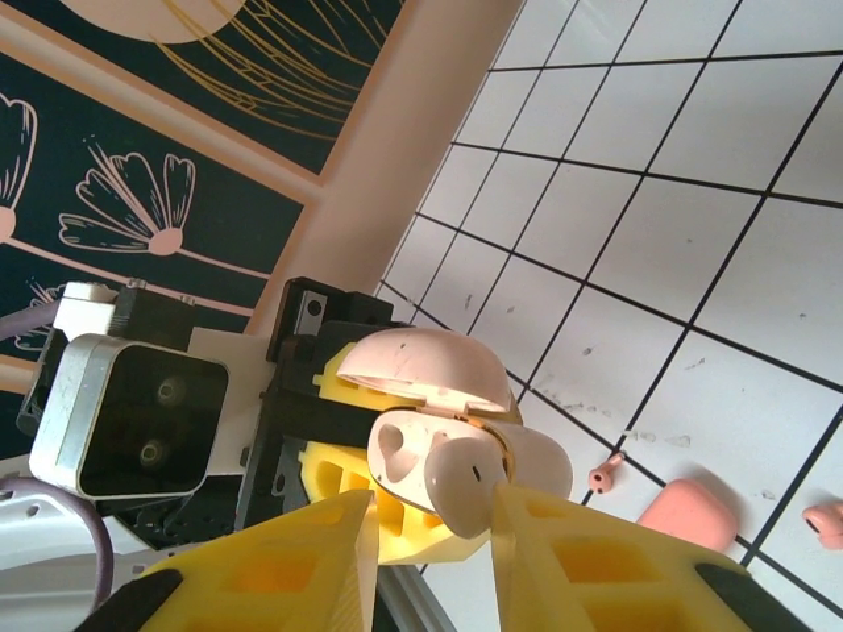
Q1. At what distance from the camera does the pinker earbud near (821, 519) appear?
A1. roughly 260 millimetres

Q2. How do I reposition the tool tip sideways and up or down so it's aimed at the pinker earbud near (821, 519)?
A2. right 200 millimetres, down 133 millimetres

